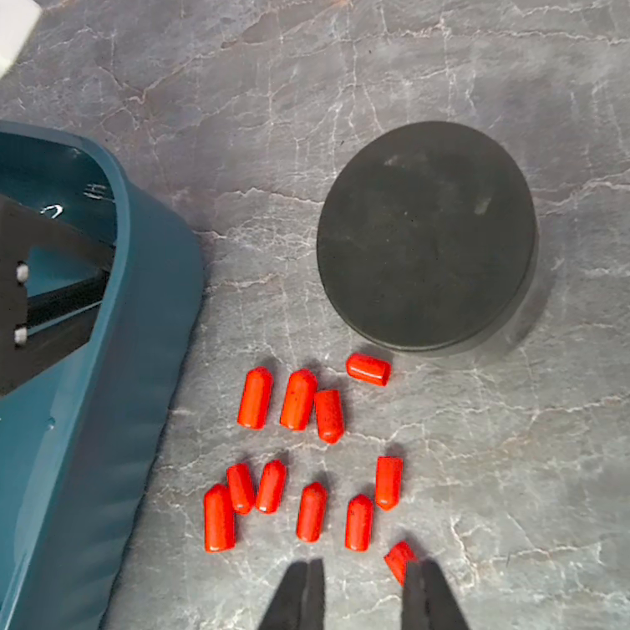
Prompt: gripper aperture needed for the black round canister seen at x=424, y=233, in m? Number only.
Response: 0.069

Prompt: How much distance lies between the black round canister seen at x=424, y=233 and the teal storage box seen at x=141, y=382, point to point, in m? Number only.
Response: 0.133

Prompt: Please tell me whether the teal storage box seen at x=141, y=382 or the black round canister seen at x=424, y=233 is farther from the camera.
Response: teal storage box

